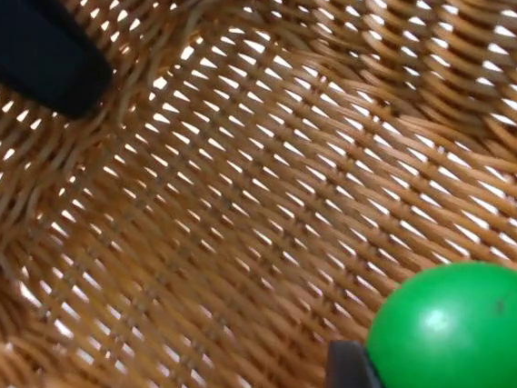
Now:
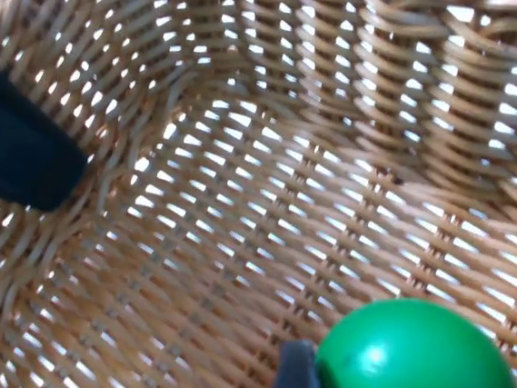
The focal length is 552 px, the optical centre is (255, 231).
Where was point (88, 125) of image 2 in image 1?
[113, 40]
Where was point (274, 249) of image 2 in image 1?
[279, 168]
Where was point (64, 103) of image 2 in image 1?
[93, 16]
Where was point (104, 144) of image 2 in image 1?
[126, 61]
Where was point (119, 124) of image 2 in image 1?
[141, 42]
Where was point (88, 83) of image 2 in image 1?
[115, 0]
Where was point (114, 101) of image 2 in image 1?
[137, 19]
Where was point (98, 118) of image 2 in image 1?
[122, 35]
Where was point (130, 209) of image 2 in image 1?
[147, 124]
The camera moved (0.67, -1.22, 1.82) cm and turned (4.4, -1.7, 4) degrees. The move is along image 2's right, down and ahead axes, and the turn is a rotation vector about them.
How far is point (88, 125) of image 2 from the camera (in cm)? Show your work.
Same point in image 1: (113, 40)
Lens distortion: small
Without the rotation = (113, 40) rotated by (-4.4, 1.7, -4) degrees = (122, 97)
Parallax in x = 122 - 88 = 34 px
Pixels from centre = 122 - 255 = -133 px
Depth = (focal length · move right - pixels from centre · move ahead) / parallax = (552 · 0.67 - (-133) · 1.82) / 34 = (369.84 - (-242.06)) / 34 = 611.9 / 34 = 18.0 cm
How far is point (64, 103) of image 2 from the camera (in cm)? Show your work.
Same point in image 1: (93, 16)
Lens distortion: small
Without the rotation = (93, 16) rotated by (-4.4, 1.7, -4) degrees = (102, 76)
Parallax in x = 102 - 64 = 38 px
Pixels from centre = 102 - 255 = -153 px
Depth = (focal length · move right - pixels from centre · move ahead) / parallax = (552 · 0.67 - (-153) · 1.82) / 38 = (369.84 - (-278.46)) / 38 = 648.3 / 38 = 17.1 cm
